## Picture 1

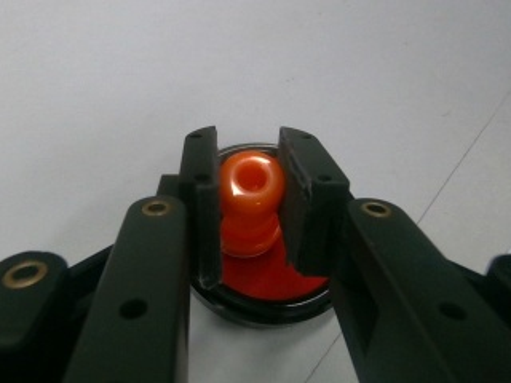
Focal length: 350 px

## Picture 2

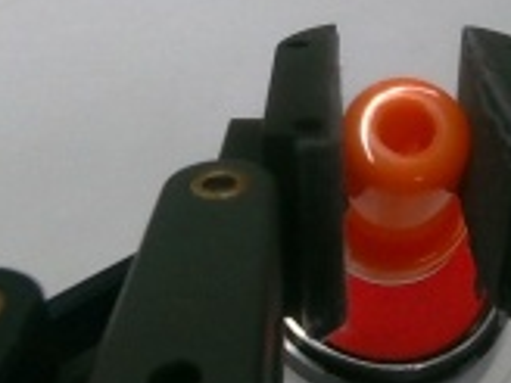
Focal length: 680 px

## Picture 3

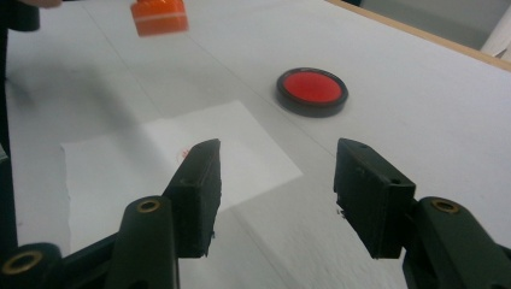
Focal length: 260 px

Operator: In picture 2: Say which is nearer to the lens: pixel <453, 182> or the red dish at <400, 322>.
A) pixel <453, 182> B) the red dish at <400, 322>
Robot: A)
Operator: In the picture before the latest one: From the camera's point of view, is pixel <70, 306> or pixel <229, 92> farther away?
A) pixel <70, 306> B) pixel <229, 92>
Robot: B)
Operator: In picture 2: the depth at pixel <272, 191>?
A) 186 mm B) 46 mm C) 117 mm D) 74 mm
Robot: D)
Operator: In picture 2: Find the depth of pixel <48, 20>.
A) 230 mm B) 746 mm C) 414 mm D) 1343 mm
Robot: A)
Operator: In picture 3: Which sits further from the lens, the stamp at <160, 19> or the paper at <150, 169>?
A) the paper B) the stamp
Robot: A)
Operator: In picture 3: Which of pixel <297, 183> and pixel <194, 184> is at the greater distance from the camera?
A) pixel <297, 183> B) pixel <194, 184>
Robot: A)
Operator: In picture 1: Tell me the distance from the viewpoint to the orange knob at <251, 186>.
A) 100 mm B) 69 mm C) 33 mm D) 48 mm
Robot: A)
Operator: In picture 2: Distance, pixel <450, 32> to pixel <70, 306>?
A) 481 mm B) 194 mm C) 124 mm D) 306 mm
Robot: B)
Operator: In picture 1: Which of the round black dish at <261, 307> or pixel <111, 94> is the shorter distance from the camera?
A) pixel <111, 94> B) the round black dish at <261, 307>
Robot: B)
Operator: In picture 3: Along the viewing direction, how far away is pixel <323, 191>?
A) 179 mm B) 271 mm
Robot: A)
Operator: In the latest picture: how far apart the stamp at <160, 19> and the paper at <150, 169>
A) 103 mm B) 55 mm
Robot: A)
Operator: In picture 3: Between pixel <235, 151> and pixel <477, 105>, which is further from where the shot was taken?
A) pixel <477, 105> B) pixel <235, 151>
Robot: A)
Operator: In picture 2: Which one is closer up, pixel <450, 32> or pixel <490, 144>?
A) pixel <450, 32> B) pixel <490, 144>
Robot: B)
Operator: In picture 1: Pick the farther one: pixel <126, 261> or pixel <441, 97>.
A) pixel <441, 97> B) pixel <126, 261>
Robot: A)
